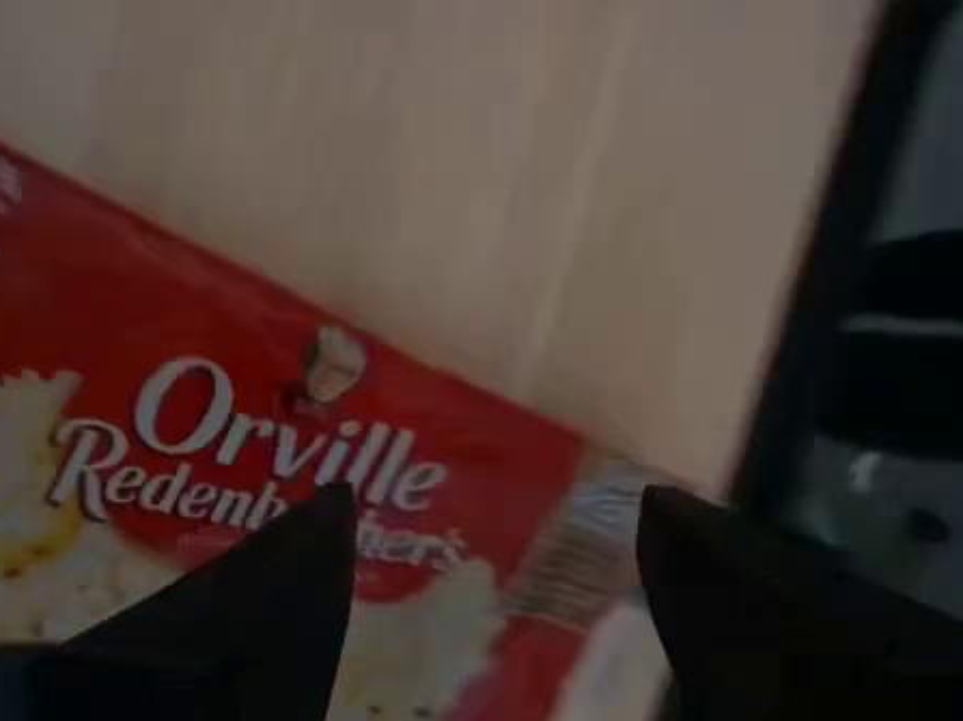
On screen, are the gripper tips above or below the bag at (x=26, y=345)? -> Below.
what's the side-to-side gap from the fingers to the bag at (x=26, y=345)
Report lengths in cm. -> 7.5 centimetres left.
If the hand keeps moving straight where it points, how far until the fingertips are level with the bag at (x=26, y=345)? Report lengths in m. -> 0.008 metres.
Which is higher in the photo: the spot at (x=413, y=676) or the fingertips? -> The fingertips.
